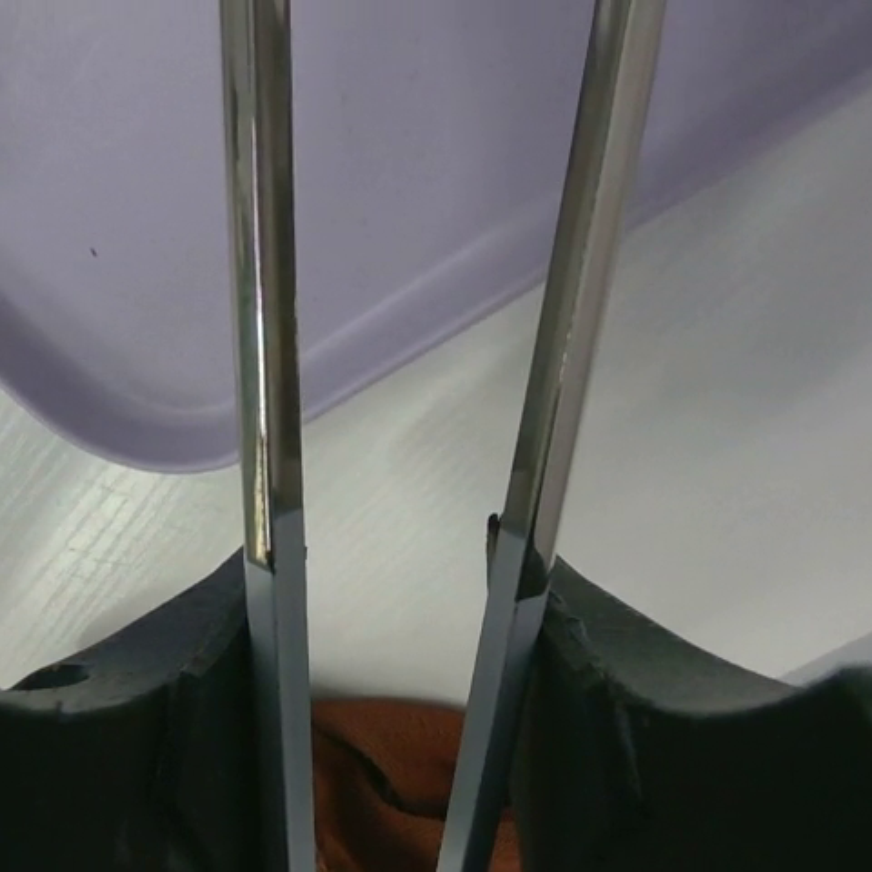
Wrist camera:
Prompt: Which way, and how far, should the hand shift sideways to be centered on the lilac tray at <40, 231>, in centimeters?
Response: 7.0 left

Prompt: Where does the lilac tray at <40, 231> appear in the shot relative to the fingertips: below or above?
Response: above

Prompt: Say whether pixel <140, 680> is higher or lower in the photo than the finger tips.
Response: lower

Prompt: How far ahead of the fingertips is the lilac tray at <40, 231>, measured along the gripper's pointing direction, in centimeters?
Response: 4.8

